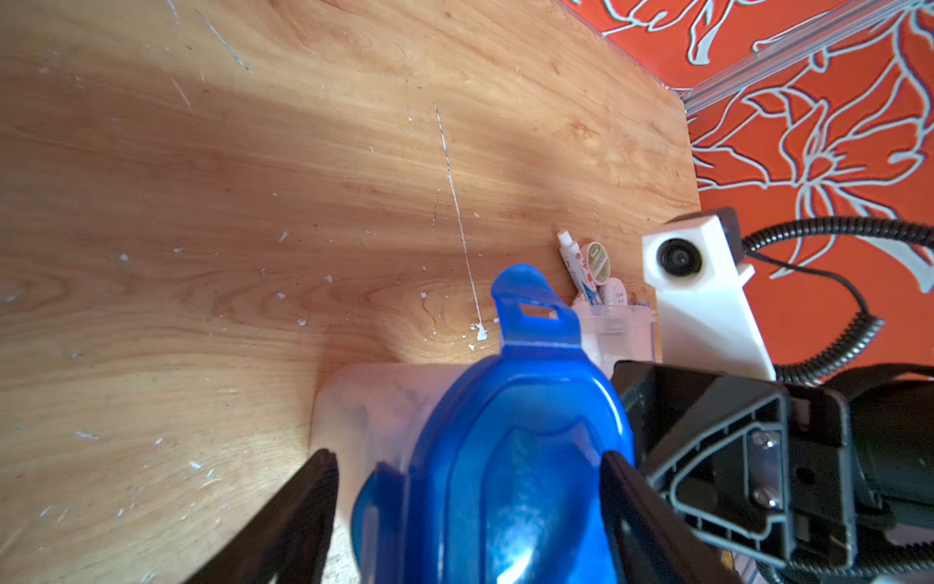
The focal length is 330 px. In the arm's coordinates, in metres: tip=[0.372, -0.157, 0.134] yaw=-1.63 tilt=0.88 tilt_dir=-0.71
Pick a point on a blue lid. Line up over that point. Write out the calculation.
Blue lid: at (488, 514)
Spot straight below the gripper: (472, 467)
Offset right in the image ~ -0.006 m, ignoring height (the point only appears right of the landing spot because of the viewpoint)
Offset up in the image ~ -0.006 m
Image right, in the arm's axes = (cos(yaw), sin(yaw)) = (cos(-1.63), sin(-1.63)) = (-0.059, -0.998)
Image up, in the arm's axes = (-sin(yaw), cos(yaw)) = (0.998, -0.059)
Move = offset right * image right + offset up * image up = -0.006 * (-0.059, -0.998) + (-0.006) * (0.998, -0.059) = (-0.006, 0.006) m
Target = tip + move = (0.372, -0.157) + (-0.006, 0.006) = (0.366, -0.151) m
Length of the move = sqrt((-0.006)**2 + 0.006**2) = 0.008 m
Already lined up (within 0.02 m)? 0.008 < 0.02, so yes
